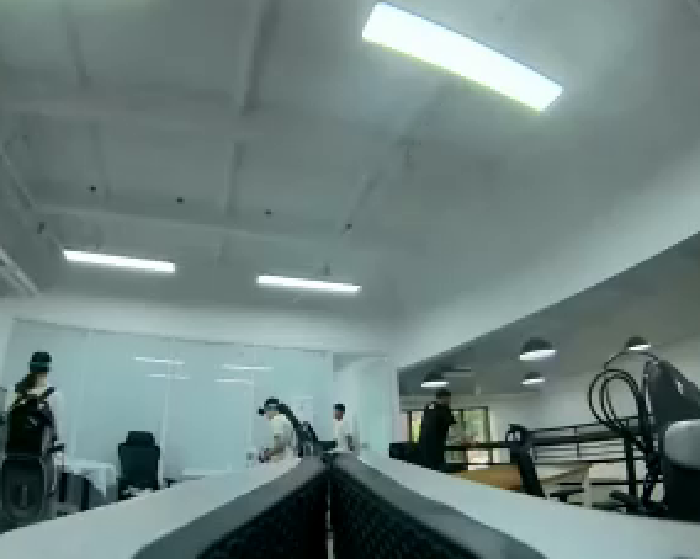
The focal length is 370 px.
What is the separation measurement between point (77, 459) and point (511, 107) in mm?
5952

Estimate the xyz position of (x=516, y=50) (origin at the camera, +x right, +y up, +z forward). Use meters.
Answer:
(1.305, 1.747, 2.500)

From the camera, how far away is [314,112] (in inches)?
124.48

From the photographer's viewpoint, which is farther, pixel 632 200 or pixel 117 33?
pixel 632 200

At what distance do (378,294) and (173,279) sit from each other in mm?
3114

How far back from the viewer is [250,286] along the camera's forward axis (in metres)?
5.22

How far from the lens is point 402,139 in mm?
3508

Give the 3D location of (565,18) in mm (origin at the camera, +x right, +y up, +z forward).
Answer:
(1606, 1882, 2209)

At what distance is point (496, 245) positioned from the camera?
401.2 cm

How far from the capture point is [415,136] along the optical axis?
3.46m

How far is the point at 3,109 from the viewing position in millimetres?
2337

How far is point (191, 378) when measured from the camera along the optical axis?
4.40m

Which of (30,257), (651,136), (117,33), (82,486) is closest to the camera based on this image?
(117,33)

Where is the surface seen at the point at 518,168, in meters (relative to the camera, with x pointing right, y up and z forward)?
(1.814, 1.175, 3.762)

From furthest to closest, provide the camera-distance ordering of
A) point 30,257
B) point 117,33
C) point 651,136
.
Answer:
point 30,257, point 651,136, point 117,33

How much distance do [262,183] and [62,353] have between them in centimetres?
333.4

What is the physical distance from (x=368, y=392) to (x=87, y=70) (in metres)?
5.30

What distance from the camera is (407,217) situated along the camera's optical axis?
475.3cm

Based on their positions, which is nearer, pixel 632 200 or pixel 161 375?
pixel 632 200

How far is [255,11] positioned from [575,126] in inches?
115.94

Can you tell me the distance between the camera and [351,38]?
8.171 feet

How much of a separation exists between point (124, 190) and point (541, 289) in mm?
4631

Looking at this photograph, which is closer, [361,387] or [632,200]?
[632,200]
